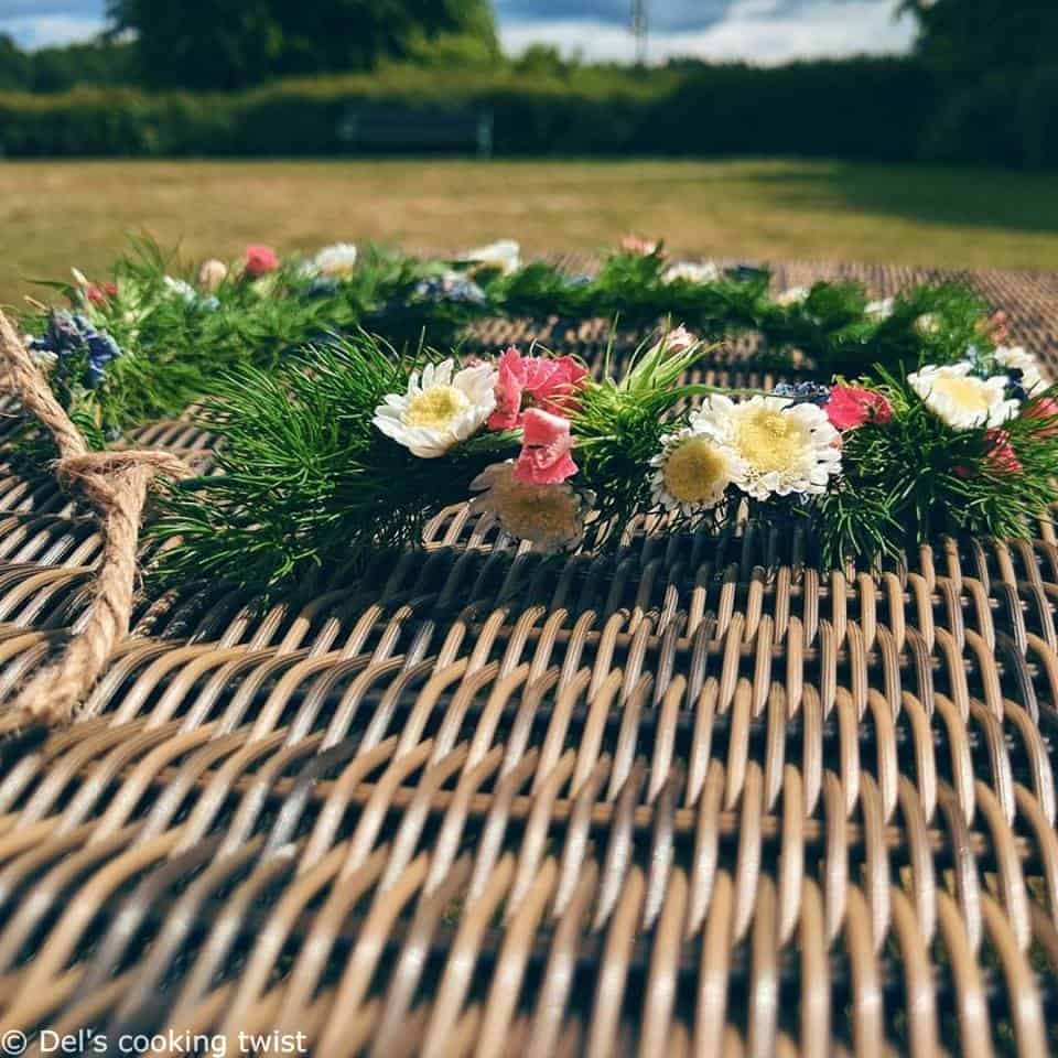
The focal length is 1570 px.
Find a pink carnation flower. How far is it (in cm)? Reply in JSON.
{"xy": [533, 387], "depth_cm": 29.0}
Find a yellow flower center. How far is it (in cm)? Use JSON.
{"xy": [694, 471], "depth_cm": 28.7}
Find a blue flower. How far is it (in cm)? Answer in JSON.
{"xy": [76, 344], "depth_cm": 35.2}
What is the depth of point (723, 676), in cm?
26.1
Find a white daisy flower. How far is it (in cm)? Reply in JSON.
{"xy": [775, 443], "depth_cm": 28.9}
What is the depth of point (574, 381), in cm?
29.4
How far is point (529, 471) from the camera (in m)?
0.278
